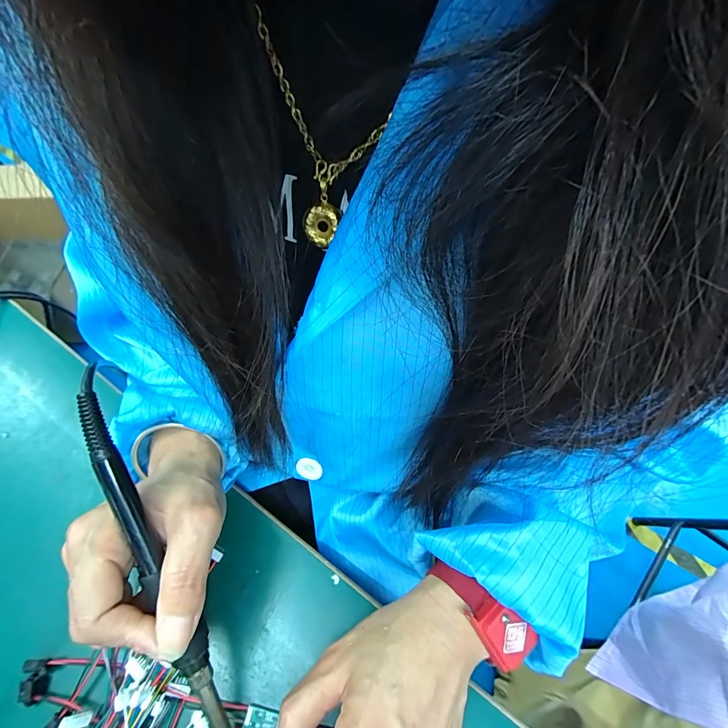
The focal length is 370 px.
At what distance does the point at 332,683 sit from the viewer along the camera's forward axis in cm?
18.7

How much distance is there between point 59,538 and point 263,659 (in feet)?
0.586

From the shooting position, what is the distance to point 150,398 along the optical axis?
237 millimetres

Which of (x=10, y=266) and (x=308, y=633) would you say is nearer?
(x=308, y=633)

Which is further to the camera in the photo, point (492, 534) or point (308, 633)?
point (308, 633)

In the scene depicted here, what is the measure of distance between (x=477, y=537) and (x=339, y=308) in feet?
0.485

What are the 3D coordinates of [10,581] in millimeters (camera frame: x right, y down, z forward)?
(-250, 154, 248)

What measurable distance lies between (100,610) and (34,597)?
0.485 feet

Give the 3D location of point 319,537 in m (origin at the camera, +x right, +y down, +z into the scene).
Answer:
(-0.038, 0.149, 0.312)

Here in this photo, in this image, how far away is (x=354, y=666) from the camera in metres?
0.184

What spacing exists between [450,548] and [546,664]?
3.31 inches

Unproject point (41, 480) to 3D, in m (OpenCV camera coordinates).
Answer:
(-0.259, 0.094, 0.288)

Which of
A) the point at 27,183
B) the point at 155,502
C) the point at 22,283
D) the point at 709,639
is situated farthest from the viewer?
the point at 27,183

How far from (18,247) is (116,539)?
86.56 inches

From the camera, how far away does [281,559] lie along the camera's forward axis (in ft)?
0.837

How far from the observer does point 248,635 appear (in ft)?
0.762

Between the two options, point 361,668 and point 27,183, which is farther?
point 27,183

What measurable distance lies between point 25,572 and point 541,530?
346mm

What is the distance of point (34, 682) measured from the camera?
20.8 centimetres

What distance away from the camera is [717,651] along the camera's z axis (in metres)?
0.429

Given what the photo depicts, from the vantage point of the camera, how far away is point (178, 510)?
192 millimetres

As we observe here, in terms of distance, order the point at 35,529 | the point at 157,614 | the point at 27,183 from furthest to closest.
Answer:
the point at 27,183, the point at 35,529, the point at 157,614

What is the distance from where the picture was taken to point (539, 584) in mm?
186
